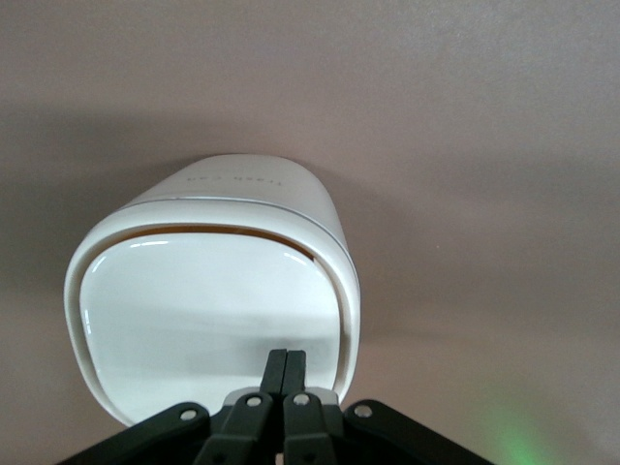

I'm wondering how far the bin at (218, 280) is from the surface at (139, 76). Straight line: 17.3 cm.
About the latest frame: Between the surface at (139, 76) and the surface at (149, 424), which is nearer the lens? I'd say the surface at (149, 424).
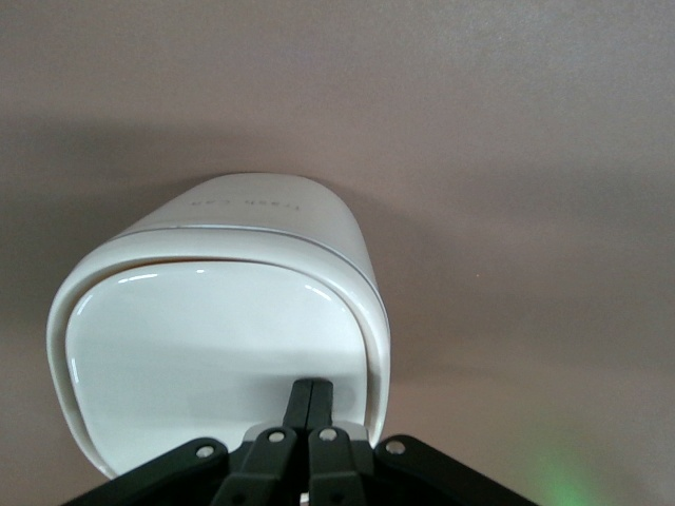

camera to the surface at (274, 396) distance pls The depth is 14.8 cm.
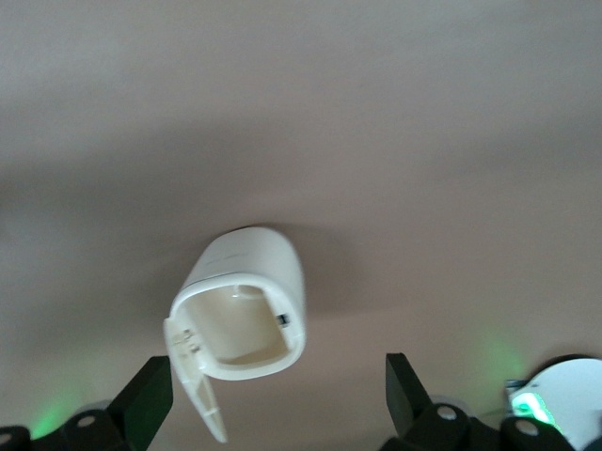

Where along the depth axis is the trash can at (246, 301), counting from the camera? 43.4 cm or so.
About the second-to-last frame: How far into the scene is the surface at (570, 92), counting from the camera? Roughly 23.8 cm from the viewpoint.
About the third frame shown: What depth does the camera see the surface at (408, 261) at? Somewhere near 48.8 cm.
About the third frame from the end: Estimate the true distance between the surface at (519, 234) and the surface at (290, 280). My estimate is 22.6 cm.
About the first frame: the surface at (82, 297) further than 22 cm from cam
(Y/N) N
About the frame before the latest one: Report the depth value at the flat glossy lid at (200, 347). I'd estimate 13.7 cm.
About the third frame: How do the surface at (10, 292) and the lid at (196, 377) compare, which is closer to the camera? The lid at (196, 377) is closer to the camera.
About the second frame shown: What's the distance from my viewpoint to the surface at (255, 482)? Roughly 8.2 cm.
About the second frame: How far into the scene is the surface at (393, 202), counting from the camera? 26.3 cm or so.
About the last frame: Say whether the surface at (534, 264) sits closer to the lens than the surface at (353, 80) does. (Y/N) N
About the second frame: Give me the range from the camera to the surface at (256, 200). 17.5 cm or so.
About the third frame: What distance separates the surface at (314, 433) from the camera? It's about 65.6 cm away.
